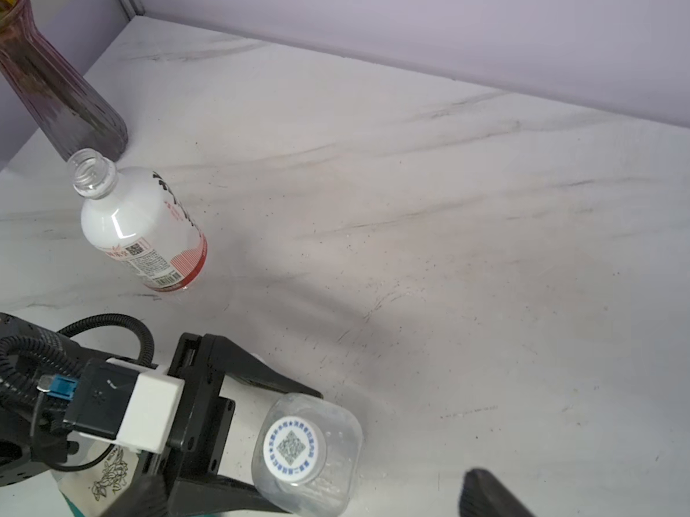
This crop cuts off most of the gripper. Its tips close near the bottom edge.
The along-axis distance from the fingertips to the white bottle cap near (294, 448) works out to 7.9 centimeters.
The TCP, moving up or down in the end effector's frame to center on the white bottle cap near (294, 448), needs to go 7.8 centimeters down.
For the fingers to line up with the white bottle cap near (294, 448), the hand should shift 0.9 centimeters to the left.
